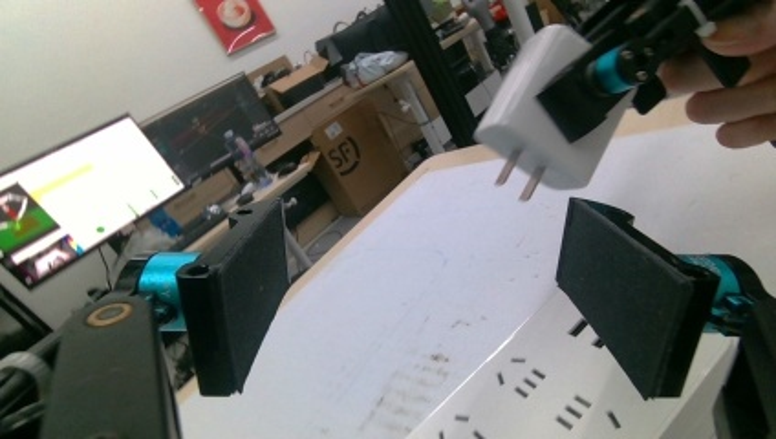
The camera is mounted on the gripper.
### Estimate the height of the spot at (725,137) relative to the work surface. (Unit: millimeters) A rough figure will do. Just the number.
72

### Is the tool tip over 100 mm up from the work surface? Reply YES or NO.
YES

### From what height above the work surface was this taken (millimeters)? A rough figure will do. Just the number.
190

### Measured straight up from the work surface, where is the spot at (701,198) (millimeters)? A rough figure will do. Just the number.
0

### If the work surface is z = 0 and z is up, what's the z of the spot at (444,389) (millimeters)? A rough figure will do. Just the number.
0

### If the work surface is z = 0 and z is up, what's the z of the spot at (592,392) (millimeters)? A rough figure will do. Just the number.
26

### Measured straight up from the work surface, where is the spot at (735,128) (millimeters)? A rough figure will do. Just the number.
76

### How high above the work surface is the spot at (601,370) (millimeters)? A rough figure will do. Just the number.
26

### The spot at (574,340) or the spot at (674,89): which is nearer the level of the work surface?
spot at (574,340)

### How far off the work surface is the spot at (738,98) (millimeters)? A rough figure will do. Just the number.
95

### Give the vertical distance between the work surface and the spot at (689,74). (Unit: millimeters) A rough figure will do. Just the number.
113

